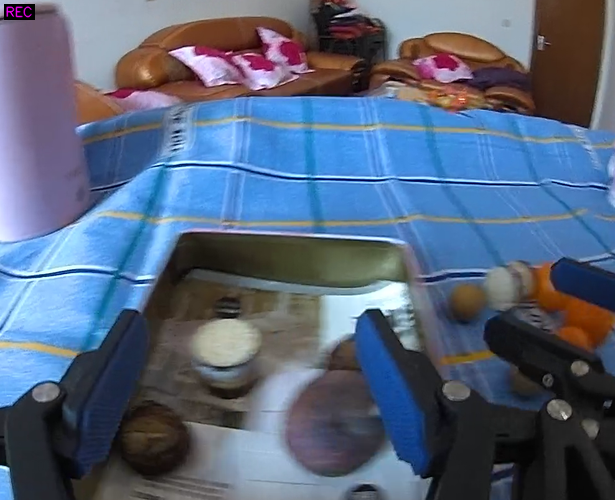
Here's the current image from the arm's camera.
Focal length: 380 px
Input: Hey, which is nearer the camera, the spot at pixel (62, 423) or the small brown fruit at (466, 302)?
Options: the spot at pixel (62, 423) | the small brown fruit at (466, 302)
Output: the spot at pixel (62, 423)
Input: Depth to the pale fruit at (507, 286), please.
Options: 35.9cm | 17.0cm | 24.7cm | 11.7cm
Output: 24.7cm
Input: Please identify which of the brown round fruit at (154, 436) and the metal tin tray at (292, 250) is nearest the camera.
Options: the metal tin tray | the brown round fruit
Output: the brown round fruit
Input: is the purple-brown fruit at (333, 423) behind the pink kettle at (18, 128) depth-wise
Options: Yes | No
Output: No
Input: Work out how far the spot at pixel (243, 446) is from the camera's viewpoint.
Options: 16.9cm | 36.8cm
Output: 16.9cm
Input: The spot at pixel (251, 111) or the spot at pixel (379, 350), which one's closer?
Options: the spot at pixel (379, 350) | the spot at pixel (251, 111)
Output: the spot at pixel (379, 350)
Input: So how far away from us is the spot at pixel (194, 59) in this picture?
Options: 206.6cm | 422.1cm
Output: 206.6cm
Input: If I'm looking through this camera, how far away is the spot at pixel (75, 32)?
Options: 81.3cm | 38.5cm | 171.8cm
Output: 171.8cm
